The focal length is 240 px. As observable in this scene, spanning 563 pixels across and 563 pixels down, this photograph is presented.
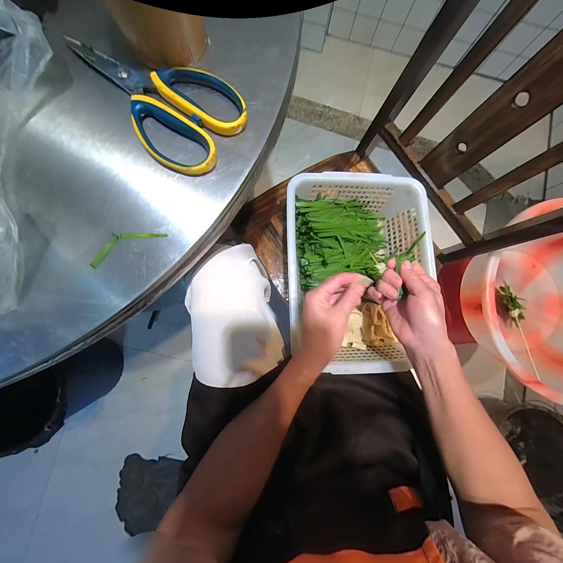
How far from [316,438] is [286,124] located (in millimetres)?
1081

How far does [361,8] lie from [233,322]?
140.4 centimetres

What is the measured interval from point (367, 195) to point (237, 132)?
0.332m

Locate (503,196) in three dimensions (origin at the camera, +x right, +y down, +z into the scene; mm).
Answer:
(959, -367, 1029)

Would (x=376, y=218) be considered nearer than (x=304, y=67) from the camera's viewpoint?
Yes

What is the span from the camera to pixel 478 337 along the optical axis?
1.797ft

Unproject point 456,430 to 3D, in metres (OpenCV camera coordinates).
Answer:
(0.216, 0.185, 0.294)

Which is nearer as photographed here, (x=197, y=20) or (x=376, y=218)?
(x=197, y=20)

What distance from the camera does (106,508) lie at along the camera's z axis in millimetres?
907

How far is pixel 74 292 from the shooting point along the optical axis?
0.729 feet

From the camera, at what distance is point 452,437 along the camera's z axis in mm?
297

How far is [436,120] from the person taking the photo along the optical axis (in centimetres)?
65.2

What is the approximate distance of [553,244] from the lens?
583 millimetres

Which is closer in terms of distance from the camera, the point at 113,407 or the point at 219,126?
the point at 219,126

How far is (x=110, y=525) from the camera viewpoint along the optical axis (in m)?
0.911

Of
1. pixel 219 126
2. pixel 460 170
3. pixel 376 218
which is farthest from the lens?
pixel 376 218

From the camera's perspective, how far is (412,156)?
18.70 inches

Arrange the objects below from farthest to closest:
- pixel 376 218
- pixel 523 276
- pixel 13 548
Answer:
pixel 13 548 > pixel 523 276 > pixel 376 218

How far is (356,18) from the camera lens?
99.3cm

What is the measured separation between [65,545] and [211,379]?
47.09 inches

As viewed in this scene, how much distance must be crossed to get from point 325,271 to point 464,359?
852mm

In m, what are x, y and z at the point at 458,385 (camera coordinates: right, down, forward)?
(0.219, 0.129, 0.294)

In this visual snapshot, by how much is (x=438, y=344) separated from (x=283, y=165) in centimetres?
91.5
